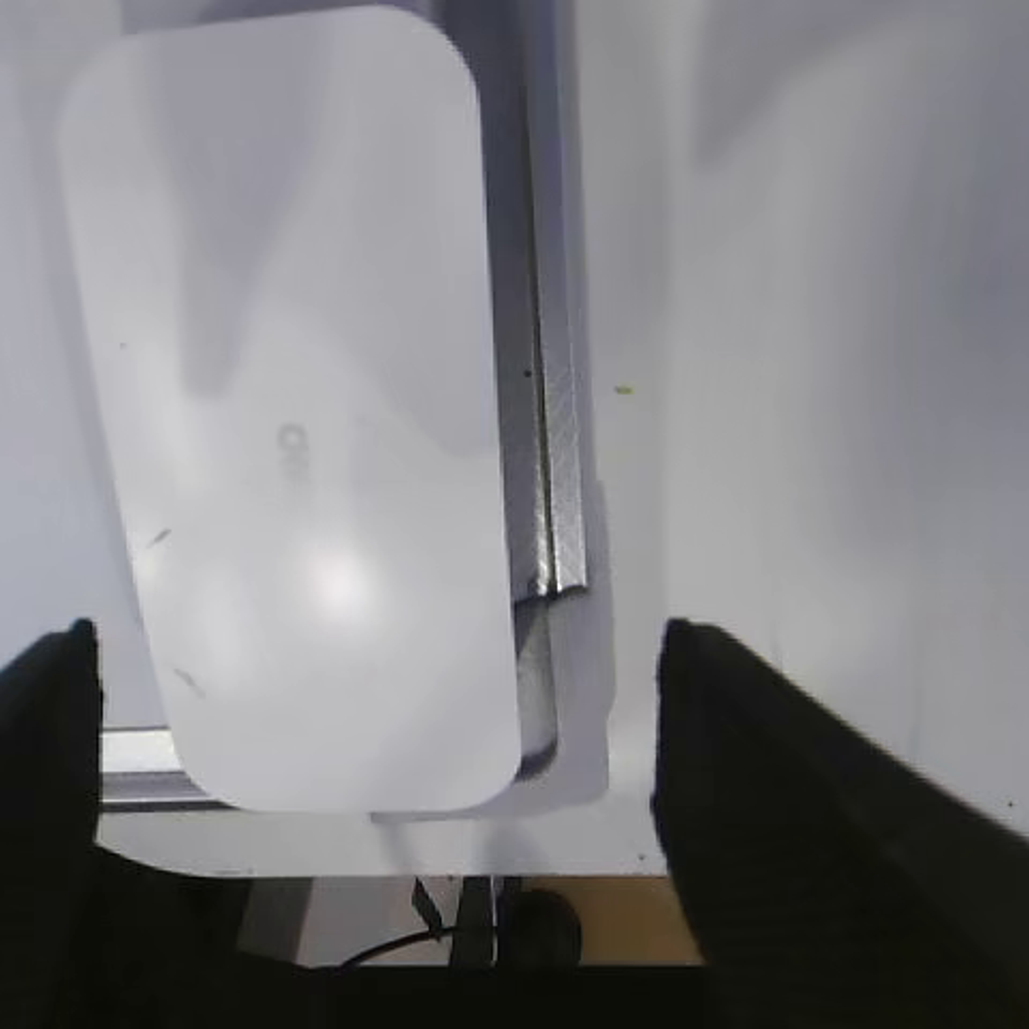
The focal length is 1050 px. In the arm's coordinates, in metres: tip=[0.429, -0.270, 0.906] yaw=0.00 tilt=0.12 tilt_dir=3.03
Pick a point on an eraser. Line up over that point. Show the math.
Eraser: at (292, 410)
Where the gripper would land: (401, 530)
Offset right in the image ≈ -0.017 m
Offset up in the image ≈ 0.018 m
Image right, in the arm's axes = (cos(yaw), sin(yaw)) = (cos(0.00), sin(0.00)) = (1.000, 0.000)
Image up, in the arm's axes = (-sin(yaw), cos(yaw)) = (0.000, 1.000)
Move = offset right × image right + offset up × image up = -0.017 × (1.000, 0.000) + 0.018 × (0.000, 1.000) = (-0.017, 0.018) m
Target = tip + move = (0.429, -0.270) + (-0.017, 0.018) = (0.412, -0.252) m
Distance to move = √((-0.017)² + 0.018²) = 0.025 m
Lined up to begin with (within 0.02 m)? 0.025 ≥ 0.02, so no
